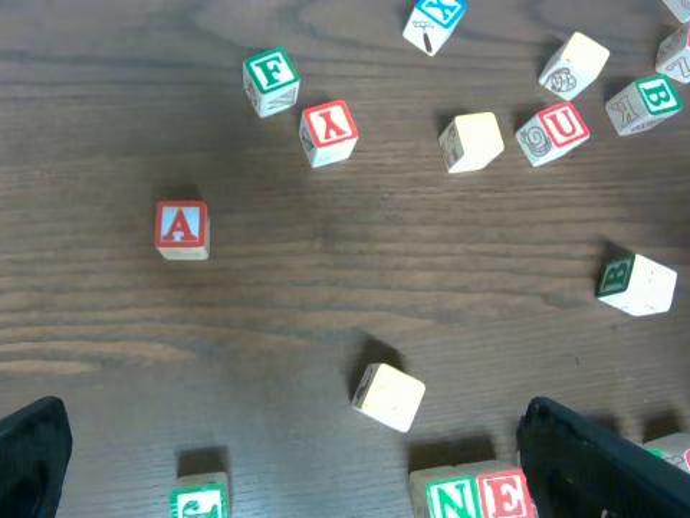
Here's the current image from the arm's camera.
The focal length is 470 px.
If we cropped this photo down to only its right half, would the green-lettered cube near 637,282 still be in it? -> Yes
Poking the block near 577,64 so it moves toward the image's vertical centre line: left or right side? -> Right
